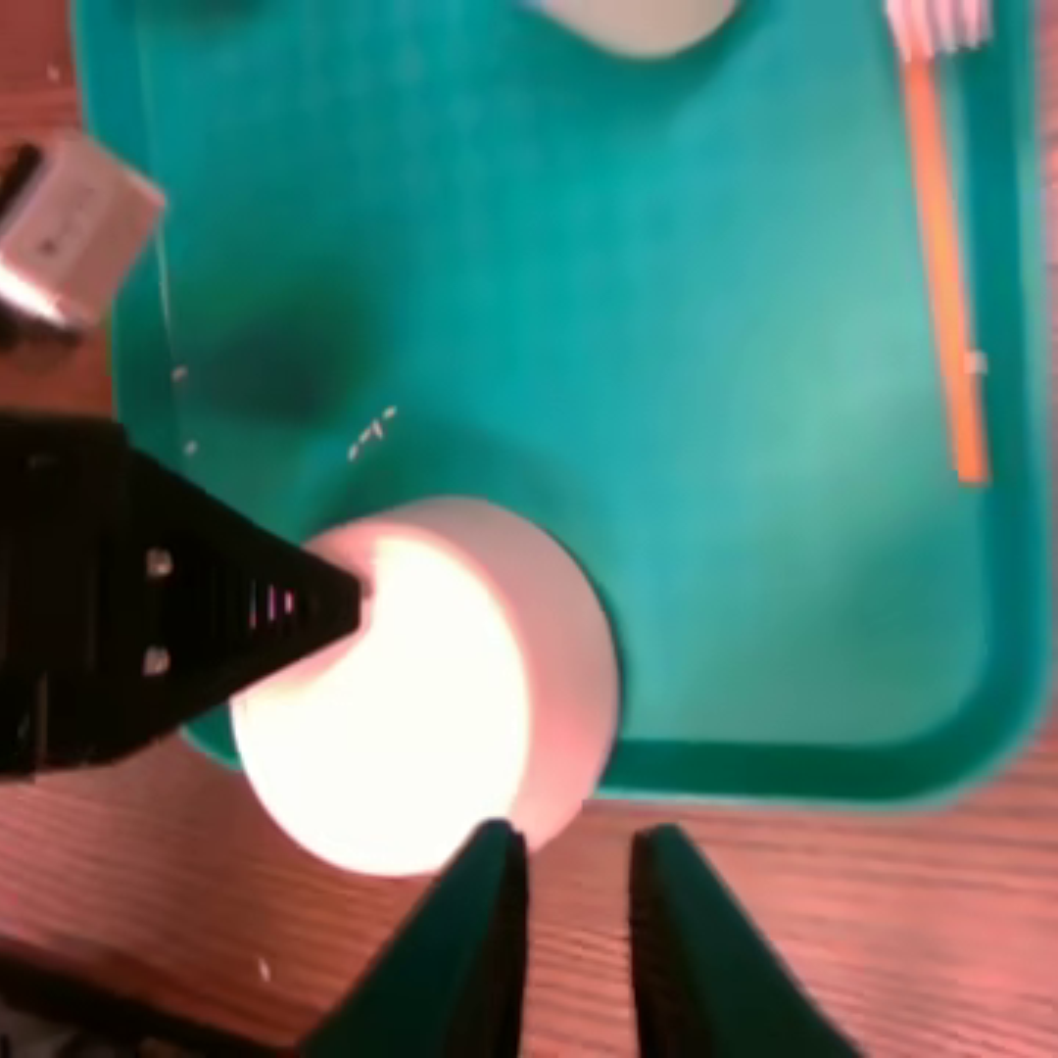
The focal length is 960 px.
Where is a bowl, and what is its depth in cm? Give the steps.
Location: (424, 721)
Edge pixels: (233, 736), (612, 641)
Apparent size = sqrt((612 - 233)^2 + (736 - 641)^2) = 391 px
Real size ≈ 11.5 cm
Depth = focal length * real size / apparent size = 960 * 11.5 / 391 = 28.2 cm
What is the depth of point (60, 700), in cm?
18.0
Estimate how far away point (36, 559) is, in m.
0.174
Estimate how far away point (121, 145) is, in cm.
33.7
